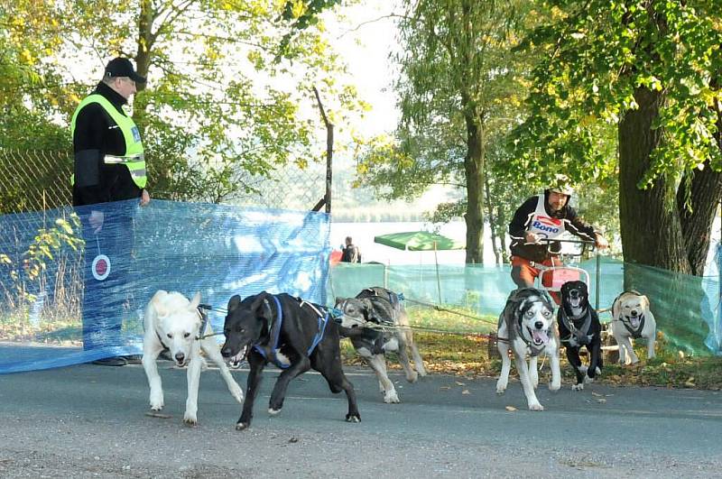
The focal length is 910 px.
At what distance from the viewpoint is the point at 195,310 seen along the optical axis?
6.28 metres

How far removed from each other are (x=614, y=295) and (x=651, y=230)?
1197mm

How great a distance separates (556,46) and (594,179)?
6.37 ft

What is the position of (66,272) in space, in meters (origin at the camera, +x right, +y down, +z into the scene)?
(-2.99, 0.34, 9.19)

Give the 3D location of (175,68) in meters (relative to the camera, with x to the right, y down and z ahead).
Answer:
(-3.85, -3.56, 18.83)

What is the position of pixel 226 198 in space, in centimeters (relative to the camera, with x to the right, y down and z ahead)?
(-236, -73, 1597)

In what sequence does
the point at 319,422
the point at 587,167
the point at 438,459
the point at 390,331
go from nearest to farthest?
1. the point at 438,459
2. the point at 319,422
3. the point at 390,331
4. the point at 587,167

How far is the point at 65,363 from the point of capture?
28.7 ft

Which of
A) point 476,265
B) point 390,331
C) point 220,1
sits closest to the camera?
point 390,331

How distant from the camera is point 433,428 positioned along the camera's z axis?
6.43 meters

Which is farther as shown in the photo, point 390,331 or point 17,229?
point 17,229

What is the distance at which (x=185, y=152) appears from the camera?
16234 mm

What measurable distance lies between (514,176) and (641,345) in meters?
2.68

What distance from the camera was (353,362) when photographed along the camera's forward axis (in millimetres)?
10305

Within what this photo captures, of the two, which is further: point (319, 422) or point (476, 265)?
point (476, 265)

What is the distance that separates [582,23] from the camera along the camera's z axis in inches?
444

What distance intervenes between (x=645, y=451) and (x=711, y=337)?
5.43 meters

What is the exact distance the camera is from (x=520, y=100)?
2338 centimetres

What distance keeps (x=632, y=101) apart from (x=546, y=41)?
171cm

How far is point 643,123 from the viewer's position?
11766 millimetres

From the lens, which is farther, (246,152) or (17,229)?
(246,152)

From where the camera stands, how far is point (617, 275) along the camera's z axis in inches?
491

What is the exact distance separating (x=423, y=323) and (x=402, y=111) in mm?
3607
